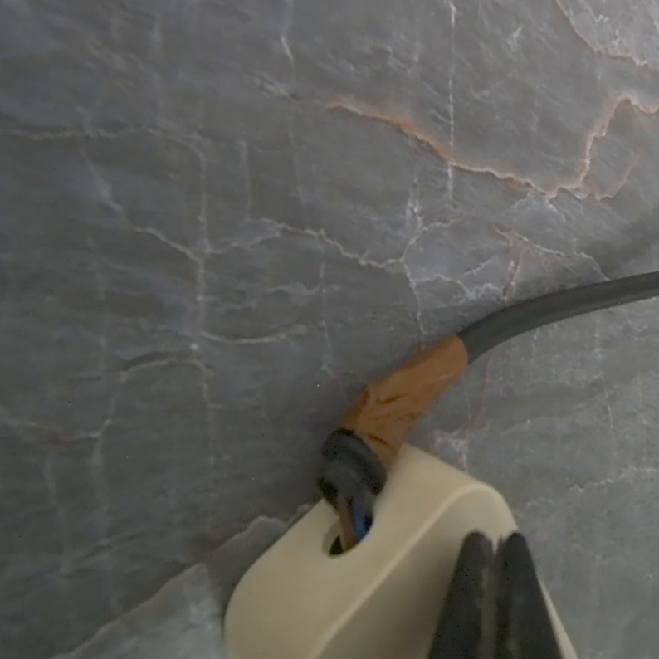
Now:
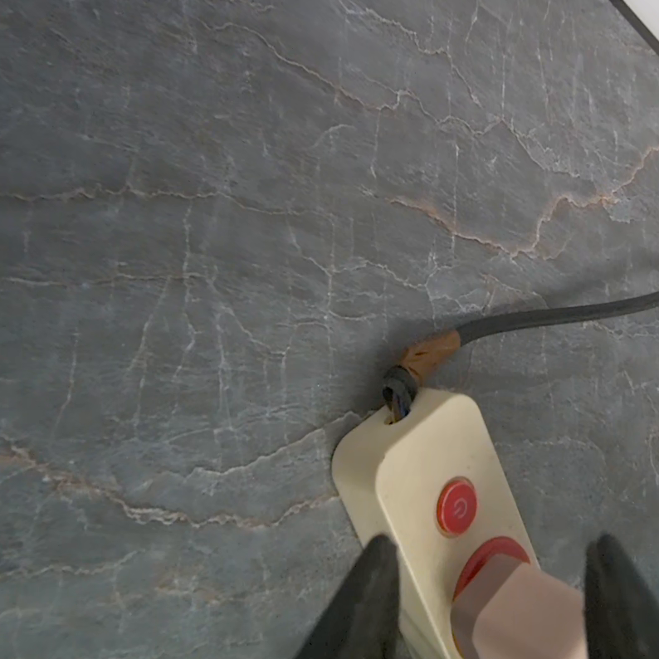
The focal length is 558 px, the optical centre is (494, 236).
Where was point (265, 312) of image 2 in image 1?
[39, 356]
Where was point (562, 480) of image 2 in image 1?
[625, 530]
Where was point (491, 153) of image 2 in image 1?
[512, 20]
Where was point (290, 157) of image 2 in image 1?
[84, 10]
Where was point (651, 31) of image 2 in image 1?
out of view
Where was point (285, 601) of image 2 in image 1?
out of view
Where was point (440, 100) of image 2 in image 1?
out of view
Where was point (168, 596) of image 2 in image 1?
out of view
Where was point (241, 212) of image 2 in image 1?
out of view
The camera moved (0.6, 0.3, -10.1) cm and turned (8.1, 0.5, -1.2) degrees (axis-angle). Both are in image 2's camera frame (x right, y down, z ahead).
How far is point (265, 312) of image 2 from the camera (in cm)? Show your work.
Same point in image 1: (39, 356)
Lens distortion: small, but non-square pixels can throw off triangulation
Depth by eye ≈ 17.9 cm
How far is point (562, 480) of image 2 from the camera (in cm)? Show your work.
Same point in image 1: (625, 530)
Lens distortion: small, but non-square pixels can throw off triangulation
Depth by eye ≈ 26.2 cm
